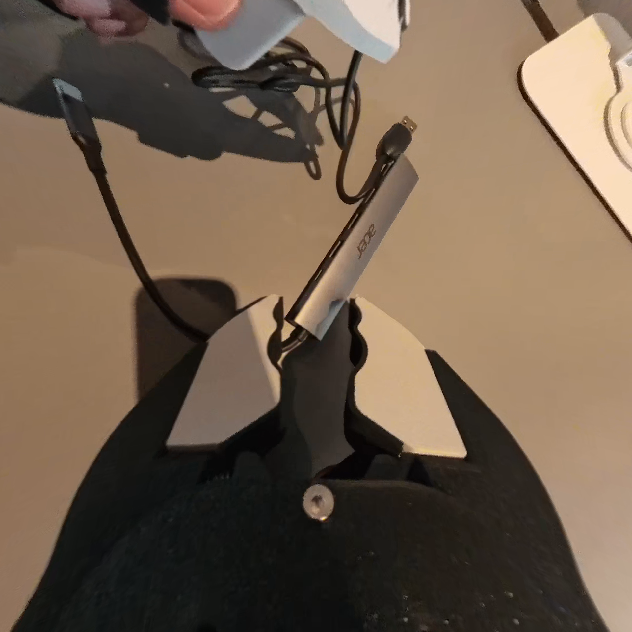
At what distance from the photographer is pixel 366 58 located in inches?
7.26

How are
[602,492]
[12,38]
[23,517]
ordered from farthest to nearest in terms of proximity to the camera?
[602,492], [12,38], [23,517]

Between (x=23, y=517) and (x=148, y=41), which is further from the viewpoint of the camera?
(x=148, y=41)

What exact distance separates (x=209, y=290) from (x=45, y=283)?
7.2 cm

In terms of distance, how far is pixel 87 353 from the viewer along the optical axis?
123 millimetres

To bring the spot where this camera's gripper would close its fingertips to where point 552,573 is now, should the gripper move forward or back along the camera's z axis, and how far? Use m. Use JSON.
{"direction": "back", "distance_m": 0.099}

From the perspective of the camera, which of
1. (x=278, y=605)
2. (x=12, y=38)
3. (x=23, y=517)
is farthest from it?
(x=12, y=38)

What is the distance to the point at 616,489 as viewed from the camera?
180 millimetres

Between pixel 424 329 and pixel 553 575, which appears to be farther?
pixel 424 329

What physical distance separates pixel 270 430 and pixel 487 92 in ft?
0.94

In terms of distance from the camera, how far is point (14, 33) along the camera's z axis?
136 millimetres

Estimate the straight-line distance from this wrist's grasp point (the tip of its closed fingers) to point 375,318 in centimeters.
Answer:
4.3

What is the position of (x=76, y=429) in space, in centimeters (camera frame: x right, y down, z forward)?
(-10.7, 5.0, 11.8)

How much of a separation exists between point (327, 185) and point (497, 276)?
13.1 cm

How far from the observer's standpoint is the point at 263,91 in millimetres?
163

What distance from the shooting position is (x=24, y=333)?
4.69 inches

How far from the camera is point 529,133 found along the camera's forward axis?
0.689ft

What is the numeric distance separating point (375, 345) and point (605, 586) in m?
0.24

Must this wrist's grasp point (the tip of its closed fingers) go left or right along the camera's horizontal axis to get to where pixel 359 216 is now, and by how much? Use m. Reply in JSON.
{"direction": "right", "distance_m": 0.026}

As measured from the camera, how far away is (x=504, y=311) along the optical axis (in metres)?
0.18

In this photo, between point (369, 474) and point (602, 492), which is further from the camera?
point (602, 492)

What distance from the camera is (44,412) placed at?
117 millimetres

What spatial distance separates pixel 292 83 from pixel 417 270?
0.14 meters

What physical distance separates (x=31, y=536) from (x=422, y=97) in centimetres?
32.5

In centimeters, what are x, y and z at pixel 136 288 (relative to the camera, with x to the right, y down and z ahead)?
(-8.9, -1.4, 13.2)

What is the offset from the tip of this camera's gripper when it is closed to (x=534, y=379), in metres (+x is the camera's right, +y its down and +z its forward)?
(0.146, 0.051, 0.033)

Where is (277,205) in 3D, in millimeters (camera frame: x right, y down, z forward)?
(-22, -64, 155)
